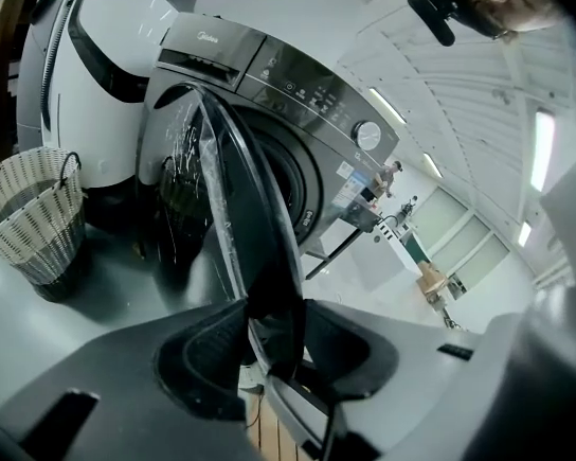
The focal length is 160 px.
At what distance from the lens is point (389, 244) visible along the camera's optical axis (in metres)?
1.948

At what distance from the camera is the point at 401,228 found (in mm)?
5037

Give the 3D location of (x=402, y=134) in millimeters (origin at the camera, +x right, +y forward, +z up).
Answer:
(3096, 3378, 2508)

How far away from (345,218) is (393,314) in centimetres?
206.9

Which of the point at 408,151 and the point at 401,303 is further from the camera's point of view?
the point at 408,151

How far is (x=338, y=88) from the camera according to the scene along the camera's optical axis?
249 mm

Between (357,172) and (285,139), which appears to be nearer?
(285,139)

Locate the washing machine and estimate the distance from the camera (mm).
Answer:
(298,104), 263 mm

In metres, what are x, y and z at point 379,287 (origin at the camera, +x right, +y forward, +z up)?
(1.243, 1.971, -0.774)

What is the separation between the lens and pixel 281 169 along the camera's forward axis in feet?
1.199

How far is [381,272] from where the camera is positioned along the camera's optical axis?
197.0 cm

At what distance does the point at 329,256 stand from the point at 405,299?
246.3 cm

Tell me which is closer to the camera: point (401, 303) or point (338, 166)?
point (338, 166)

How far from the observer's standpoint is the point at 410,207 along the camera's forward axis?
475.6 cm

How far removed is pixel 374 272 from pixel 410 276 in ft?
1.738

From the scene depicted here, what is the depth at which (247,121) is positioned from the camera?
10.93 inches

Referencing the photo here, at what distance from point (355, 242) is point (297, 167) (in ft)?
7.443

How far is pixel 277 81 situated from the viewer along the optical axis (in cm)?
23.1
